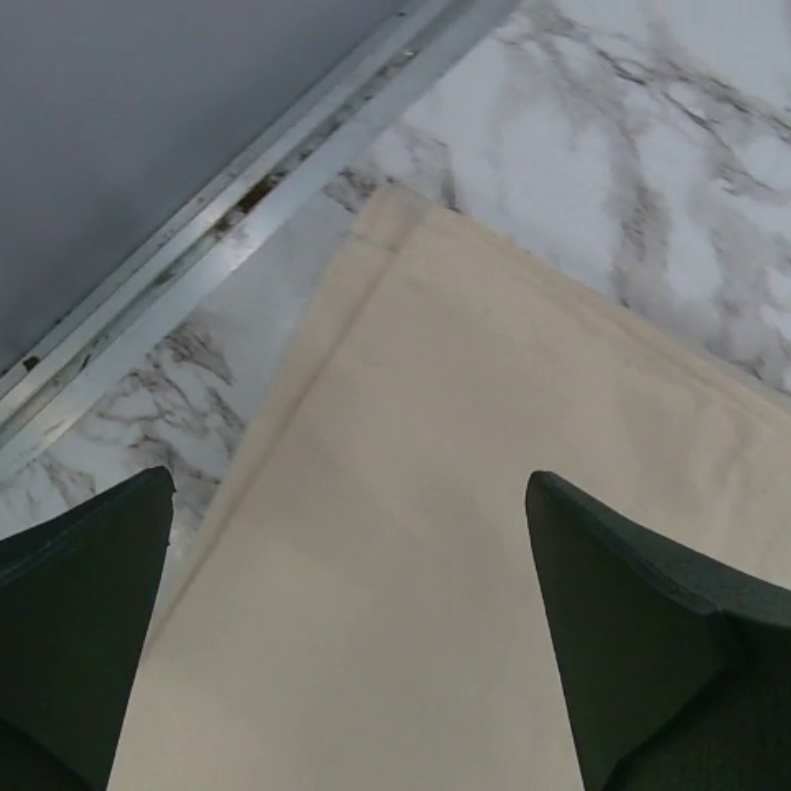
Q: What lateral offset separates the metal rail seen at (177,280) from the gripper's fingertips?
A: Something like 9.6 centimeters left.
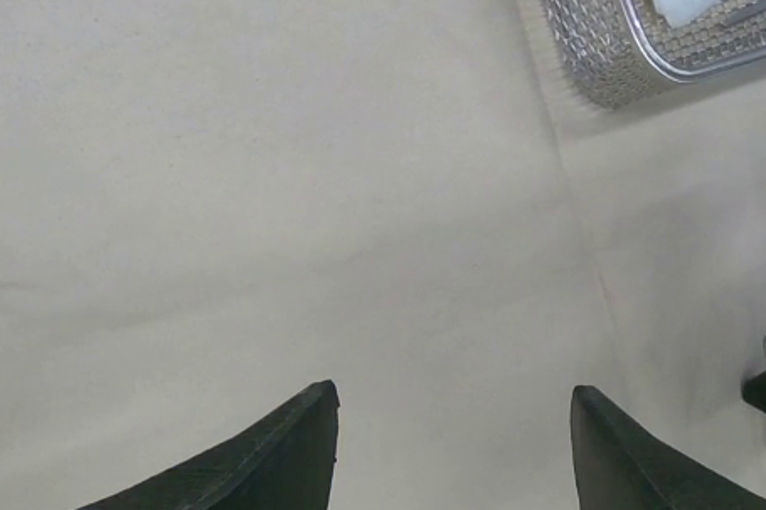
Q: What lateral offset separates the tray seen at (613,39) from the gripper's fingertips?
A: Something like 6.1 centimeters right.
